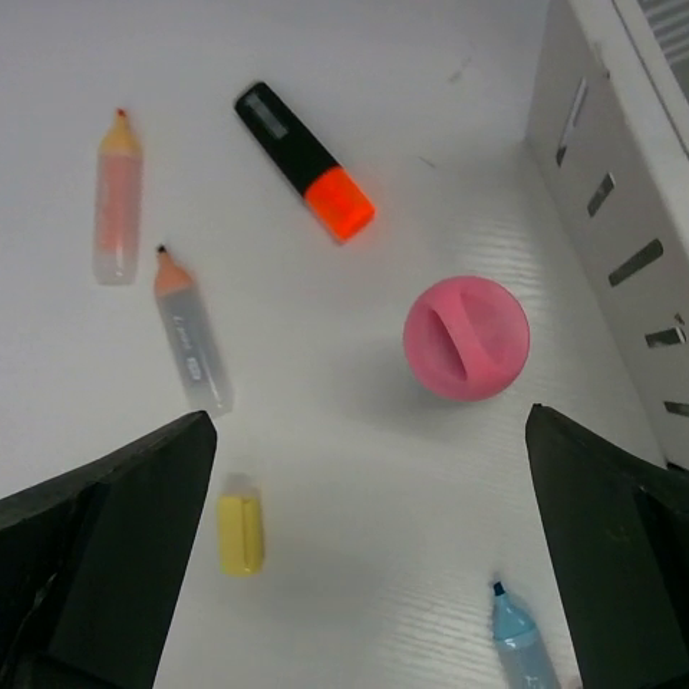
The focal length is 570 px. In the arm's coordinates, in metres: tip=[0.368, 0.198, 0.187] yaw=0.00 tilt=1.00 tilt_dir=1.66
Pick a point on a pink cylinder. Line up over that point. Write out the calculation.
Pink cylinder: pixel (467, 329)
Where the gripper would land: (422, 419)
Offset right in the image ~ 0.026 m
Offset up in the image ~ 0.028 m
Image right, in the arm's axes = (cos(yaw), sin(yaw)) = (cos(0.00), sin(0.00)) = (1.000, 0.000)
Image up, in the arm's axes = (-sin(yaw), cos(yaw)) = (0.000, 1.000)
Move = offset right * image right + offset up * image up = 0.026 * (1.000, 0.000) + 0.028 * (0.000, 1.000) = (0.026, 0.028) m
New position = tip + move = (0.368, 0.198) + (0.026, 0.028) = (0.394, 0.226) m
Distance to move = sqrt(0.026**2 + 0.028**2) = 0.038 m
Lined up to begin with (within 0.02 m)? 0.038 >= 0.02, so no
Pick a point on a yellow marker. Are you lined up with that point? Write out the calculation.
Yellow marker: pixel (240, 534)
Where the gripper would land: (422, 419)
Offset right in the image ~ -0.097 m
Offset up in the image ~ -0.059 m
Image right, in the arm's axes = (cos(yaw), sin(yaw)) = (cos(0.00), sin(0.00)) = (1.000, 0.000)
Image up, in the arm's axes = (-sin(yaw), cos(yaw)) = (0.000, 1.000)
Move = offset right * image right + offset up * image up = -0.097 * (1.000, 0.000) + (-0.059) * (0.000, 1.000) = (-0.097, -0.059) m
New position = tip + move = (0.368, 0.198) + (-0.097, -0.059) = (0.271, 0.139) m
Distance to move = sqrt((-0.097)**2 + (-0.059)**2) = 0.114 m
Lined up (within 0.02 m)? 0.114 >= 0.02, so no
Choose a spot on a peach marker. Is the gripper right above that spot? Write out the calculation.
Peach marker: pixel (119, 150)
Where the gripper would land: (422, 419)
Offset right in the image ~ -0.172 m
Offset up in the image ~ 0.159 m
Image right, in the arm's axes = (cos(yaw), sin(yaw)) = (cos(0.00), sin(0.00)) = (1.000, 0.000)
Image up, in the arm's axes = (-sin(yaw), cos(yaw)) = (0.000, 1.000)
Move = offset right * image right + offset up * image up = -0.172 * (1.000, 0.000) + 0.159 * (0.000, 1.000) = (-0.172, 0.159) m
New position = tip + move = (0.368, 0.198) + (-0.172, 0.159) = (0.196, 0.357) m
Distance to move = sqrt((-0.172)**2 + 0.159**2) = 0.234 m
Lined up (within 0.02 m)? 0.234 >= 0.02, so no
